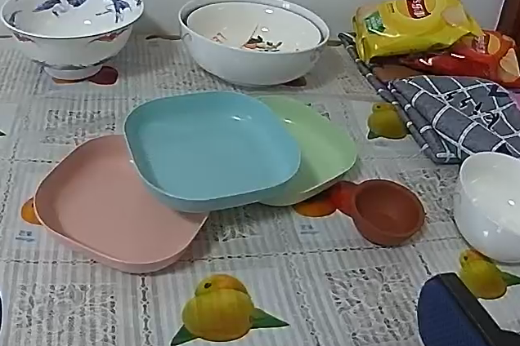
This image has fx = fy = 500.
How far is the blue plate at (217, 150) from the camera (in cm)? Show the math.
Real span ≈ 14.1 cm
Opposite edges: (134, 162), (293, 137)
Span in pixels = √((293 − 134)² + (162 − 137)²) = 161 px
Depth = focal length × real span / span in pixels = 500 × 14.1 / 161 = 43.8 cm
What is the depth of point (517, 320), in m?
0.35
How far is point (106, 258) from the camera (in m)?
0.35
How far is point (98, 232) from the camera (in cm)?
40.4
